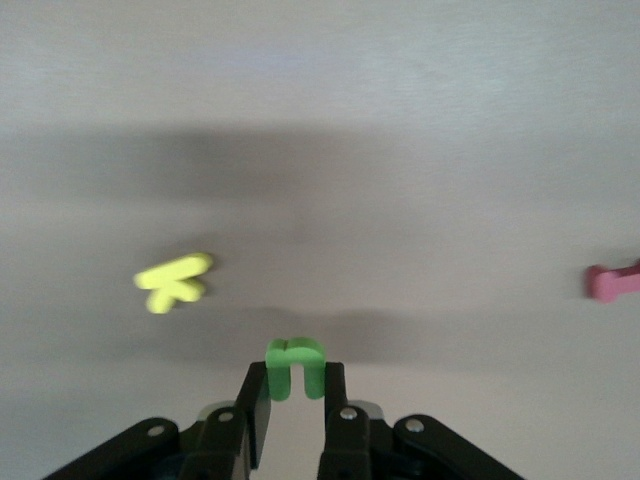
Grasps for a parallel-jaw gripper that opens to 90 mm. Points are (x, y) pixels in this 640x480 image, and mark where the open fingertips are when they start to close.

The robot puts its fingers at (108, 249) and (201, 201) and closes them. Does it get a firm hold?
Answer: No

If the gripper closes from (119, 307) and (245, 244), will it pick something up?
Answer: Yes

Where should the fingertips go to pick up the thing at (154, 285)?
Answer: [[158, 238], [202, 314]]

